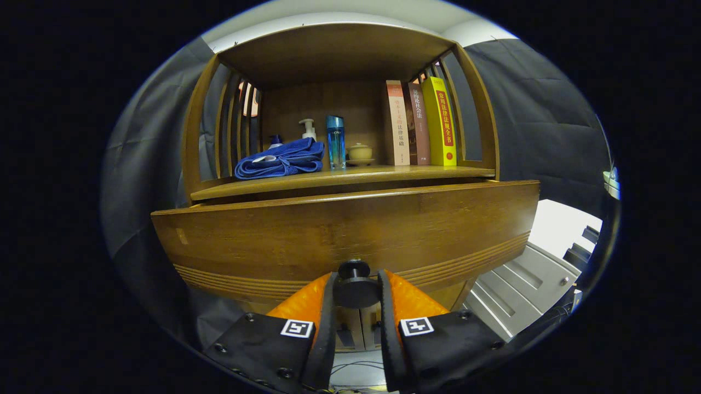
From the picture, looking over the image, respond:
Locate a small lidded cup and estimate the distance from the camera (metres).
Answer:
(360, 152), 0.495 metres

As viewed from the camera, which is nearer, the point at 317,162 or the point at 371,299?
the point at 371,299

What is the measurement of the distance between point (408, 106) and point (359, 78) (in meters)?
0.264

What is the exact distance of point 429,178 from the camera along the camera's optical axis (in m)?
0.244

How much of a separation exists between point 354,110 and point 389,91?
0.184m

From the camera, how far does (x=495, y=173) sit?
0.807 ft

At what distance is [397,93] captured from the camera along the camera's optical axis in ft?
1.227

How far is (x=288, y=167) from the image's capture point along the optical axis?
0.321m

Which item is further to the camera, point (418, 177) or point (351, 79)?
point (351, 79)

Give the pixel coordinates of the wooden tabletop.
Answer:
(438, 171)

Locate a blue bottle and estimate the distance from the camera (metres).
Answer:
(335, 140), 0.506 metres

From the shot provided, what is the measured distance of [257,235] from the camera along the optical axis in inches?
6.20

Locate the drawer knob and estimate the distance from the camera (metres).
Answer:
[355,284], 0.119 metres

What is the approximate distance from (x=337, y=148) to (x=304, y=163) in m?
0.206

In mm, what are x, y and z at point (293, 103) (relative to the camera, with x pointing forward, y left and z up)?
(503, 218, 402)

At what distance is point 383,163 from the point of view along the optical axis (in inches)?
22.67

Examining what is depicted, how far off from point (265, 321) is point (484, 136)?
1.346ft

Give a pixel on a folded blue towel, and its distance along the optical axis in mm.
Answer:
(280,160), 315 mm

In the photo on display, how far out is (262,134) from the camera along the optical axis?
1.704 ft

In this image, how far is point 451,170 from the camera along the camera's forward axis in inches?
10.08

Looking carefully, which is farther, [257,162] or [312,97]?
[312,97]

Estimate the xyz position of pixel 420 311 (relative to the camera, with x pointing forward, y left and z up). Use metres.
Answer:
(0.081, -0.038, -0.071)
